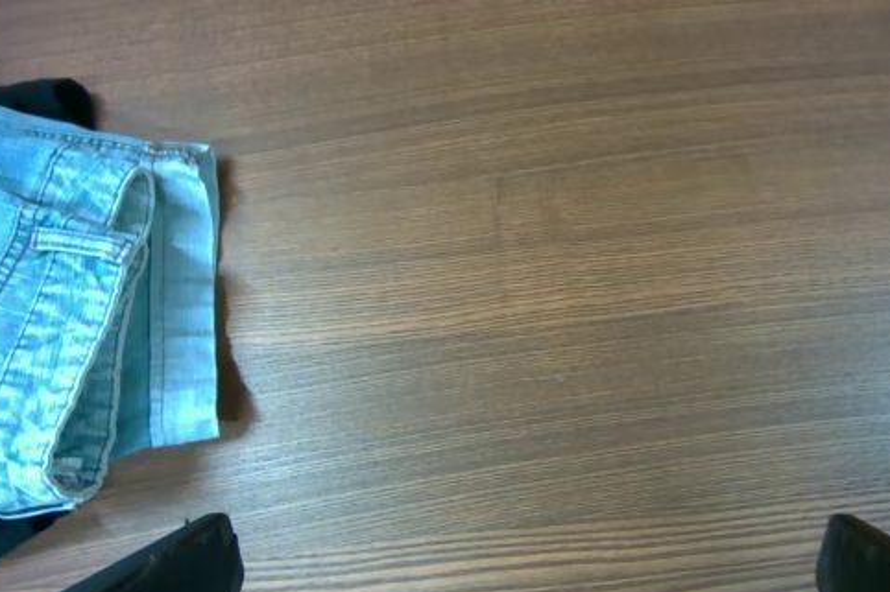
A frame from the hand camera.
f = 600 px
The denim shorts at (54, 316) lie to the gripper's left.
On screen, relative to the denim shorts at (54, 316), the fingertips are lower.
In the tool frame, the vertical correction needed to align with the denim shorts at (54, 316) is 5 centimetres down.
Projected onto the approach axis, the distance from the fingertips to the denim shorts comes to 20 centimetres.
